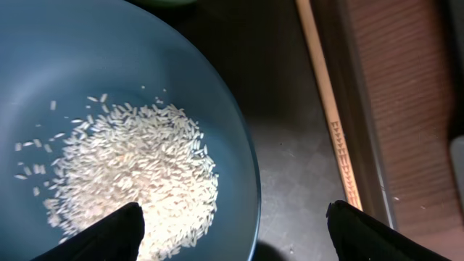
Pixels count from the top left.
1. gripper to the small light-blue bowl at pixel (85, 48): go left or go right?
left
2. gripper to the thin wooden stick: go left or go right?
right
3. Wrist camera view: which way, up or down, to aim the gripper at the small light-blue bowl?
up
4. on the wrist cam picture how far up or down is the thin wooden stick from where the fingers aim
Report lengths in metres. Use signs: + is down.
-0.032
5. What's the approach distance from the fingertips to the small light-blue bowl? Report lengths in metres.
0.075
